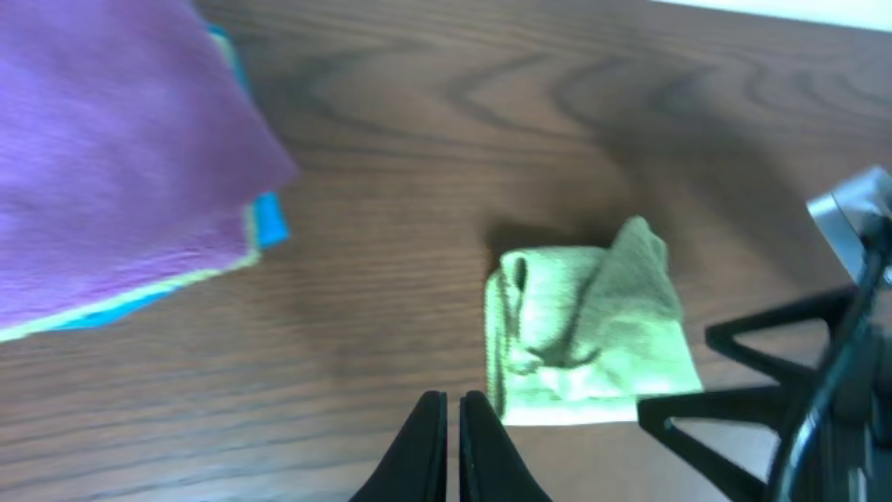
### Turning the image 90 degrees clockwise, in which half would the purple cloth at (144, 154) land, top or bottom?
Top

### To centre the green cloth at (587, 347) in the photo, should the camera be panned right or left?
Right

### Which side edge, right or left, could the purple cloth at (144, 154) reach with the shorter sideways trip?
Left

